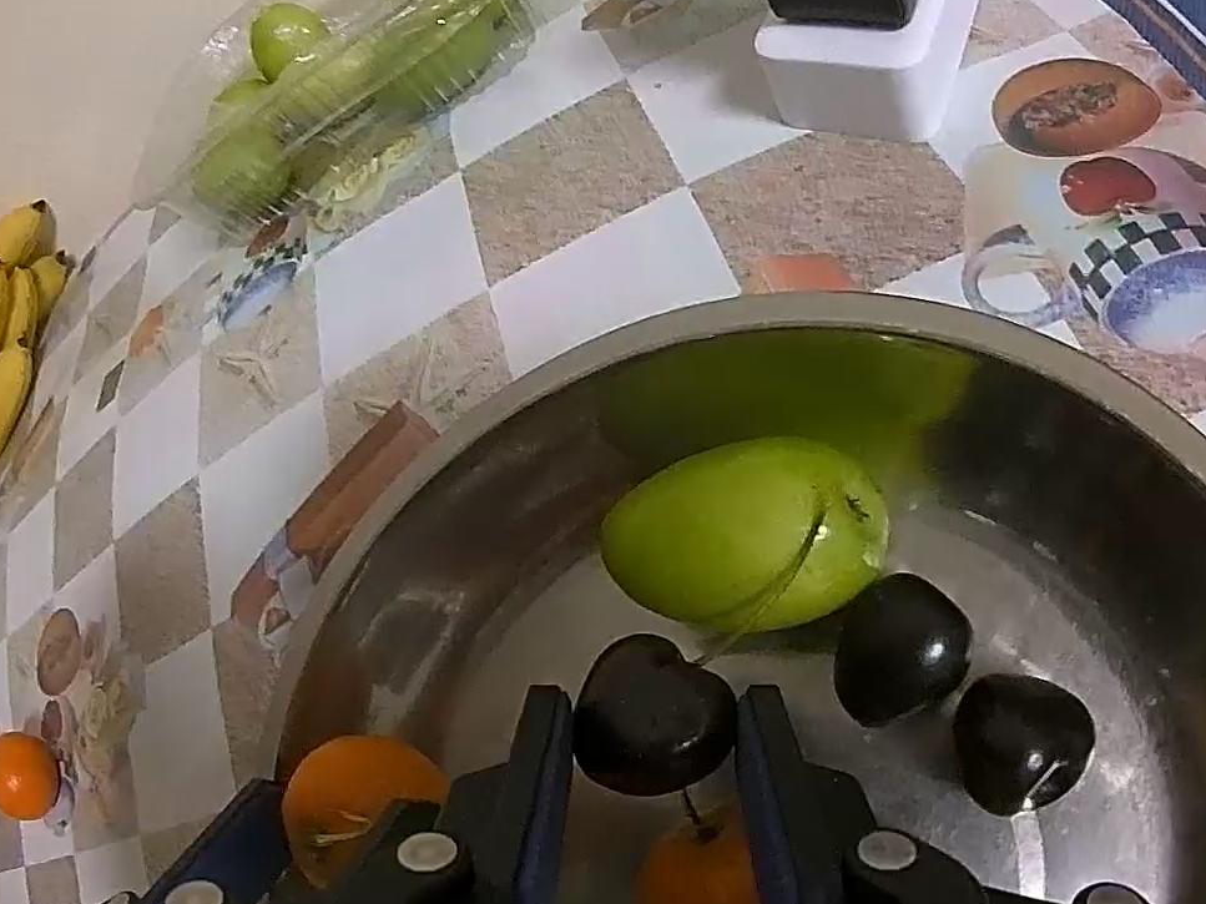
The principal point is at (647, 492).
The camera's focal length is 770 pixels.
> How is the green mango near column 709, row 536 positioned relative to the camera? Give its x, y, z in inches, where the axes are x forward, y left, z up.
(5.4, -0.4, -0.2)
